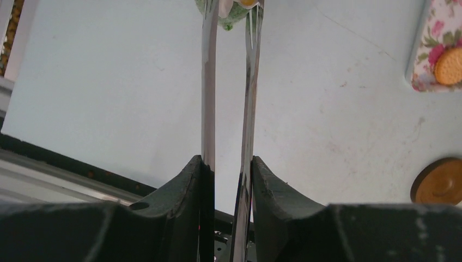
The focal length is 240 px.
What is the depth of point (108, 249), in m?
0.034
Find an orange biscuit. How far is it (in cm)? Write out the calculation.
Location: (448, 66)
Edge pixels: (447, 50), (447, 84)
Span in the image = 84 - 50 = 34 px
Physical span ≈ 4.7 cm
Distance from the camera = focal length · physical span / span in the image = 240 · 4.7 / 34 = 33.2 cm
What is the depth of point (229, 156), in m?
0.329
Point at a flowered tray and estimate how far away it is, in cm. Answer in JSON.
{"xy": [440, 29], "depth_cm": 30.3}
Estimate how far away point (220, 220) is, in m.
0.368
